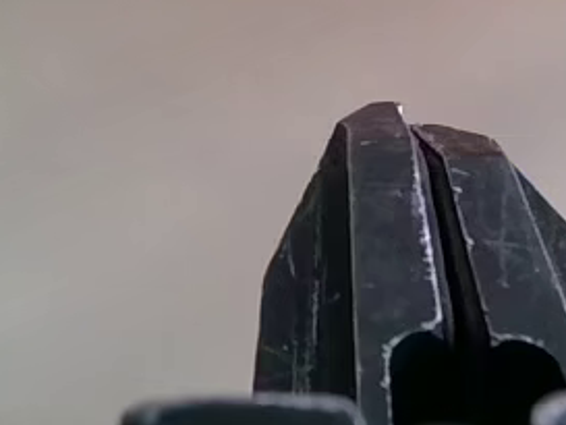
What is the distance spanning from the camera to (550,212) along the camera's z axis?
0.08m

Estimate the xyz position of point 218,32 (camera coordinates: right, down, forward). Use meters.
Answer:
(-0.016, -0.045, 0.202)

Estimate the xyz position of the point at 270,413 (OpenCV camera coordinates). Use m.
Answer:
(-0.001, 0.014, 0.060)

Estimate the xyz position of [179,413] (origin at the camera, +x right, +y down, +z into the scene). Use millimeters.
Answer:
(-7, 14, 60)

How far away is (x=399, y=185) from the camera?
78mm

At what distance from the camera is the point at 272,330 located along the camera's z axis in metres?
0.07

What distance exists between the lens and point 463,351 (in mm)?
68

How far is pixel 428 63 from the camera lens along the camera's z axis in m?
0.20

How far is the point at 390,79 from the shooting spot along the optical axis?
0.641 ft

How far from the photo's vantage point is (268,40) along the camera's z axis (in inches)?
7.89

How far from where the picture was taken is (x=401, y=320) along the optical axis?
0.215 ft

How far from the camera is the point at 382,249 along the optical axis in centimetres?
7.2
